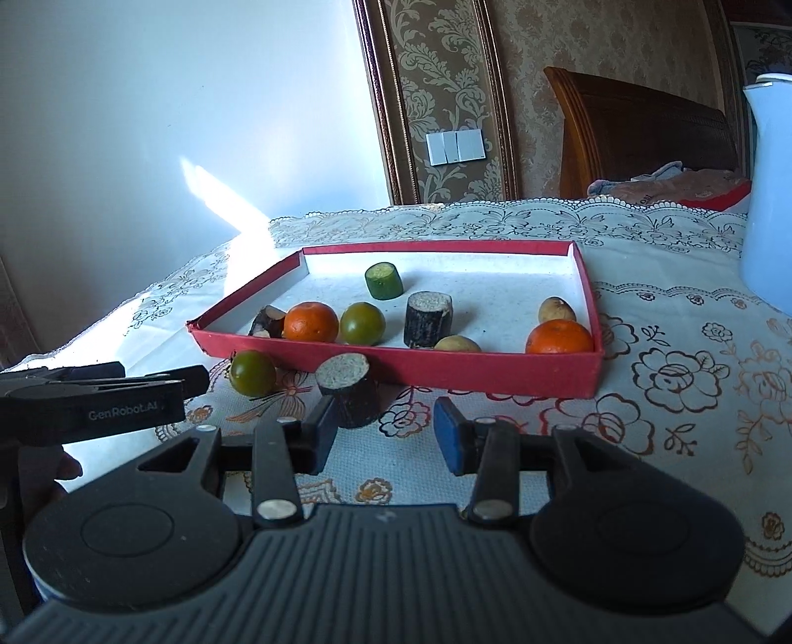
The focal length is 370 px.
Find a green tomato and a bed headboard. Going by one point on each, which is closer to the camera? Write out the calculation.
Green tomato: pixel (361, 320), depth ~ 27.0 cm
Bed headboard: pixel (622, 131), depth ~ 102.2 cm
Compare the depths: 27.0 < 102.2
Closer: green tomato
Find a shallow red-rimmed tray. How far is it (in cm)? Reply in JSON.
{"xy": [496, 283], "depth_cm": 33.9}
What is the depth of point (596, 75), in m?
1.030
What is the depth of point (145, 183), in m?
0.782
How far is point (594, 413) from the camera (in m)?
0.180
